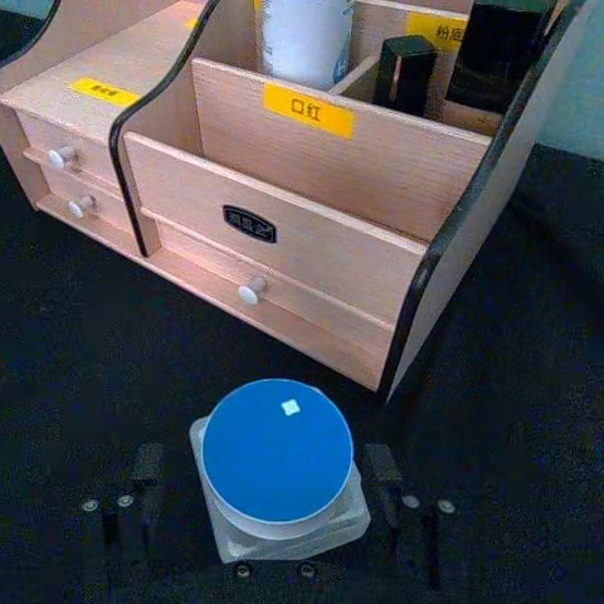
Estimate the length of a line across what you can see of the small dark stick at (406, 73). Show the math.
Actual size ≈ 2.4 cm
Edges: (378, 68), (430, 78)
Apparent size = √((430 - 378)² + (78 - 68)²) = 53 px
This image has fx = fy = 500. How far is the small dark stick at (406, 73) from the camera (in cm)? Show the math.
Depth = focal length · actual size / apparent size = 500 · 2.4 / 53 = 22.6 cm
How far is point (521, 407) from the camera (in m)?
0.234
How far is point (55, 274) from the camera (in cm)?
31.4
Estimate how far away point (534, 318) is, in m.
0.266
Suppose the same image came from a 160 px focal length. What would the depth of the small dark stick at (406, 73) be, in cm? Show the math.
Depth = focal length · actual size / apparent size = 160 · 2.4 / 53 = 7.2 cm
